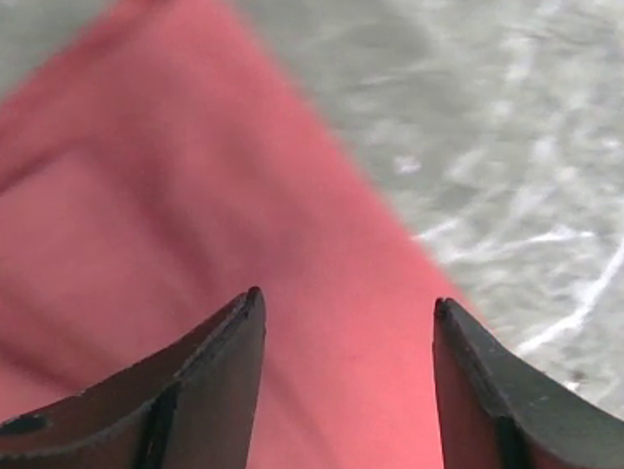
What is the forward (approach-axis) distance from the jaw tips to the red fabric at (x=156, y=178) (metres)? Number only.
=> 0.05
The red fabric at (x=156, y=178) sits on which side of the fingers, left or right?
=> left
